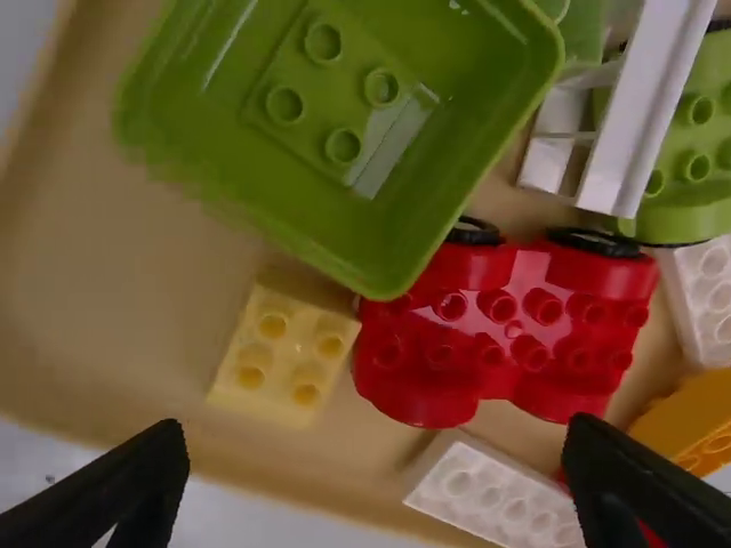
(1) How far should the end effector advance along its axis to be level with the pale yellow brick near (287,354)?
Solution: 42 mm.
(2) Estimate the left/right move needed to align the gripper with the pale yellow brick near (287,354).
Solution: Left by 27 mm.
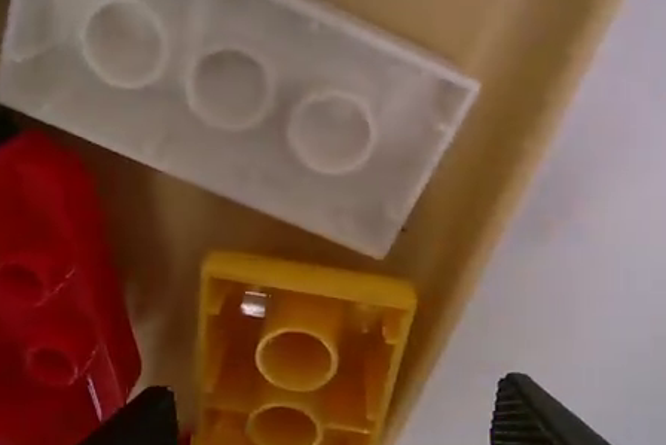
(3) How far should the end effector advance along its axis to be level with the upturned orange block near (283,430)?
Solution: 7 mm.
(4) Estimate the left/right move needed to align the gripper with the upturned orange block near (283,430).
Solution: Left by 9 mm.
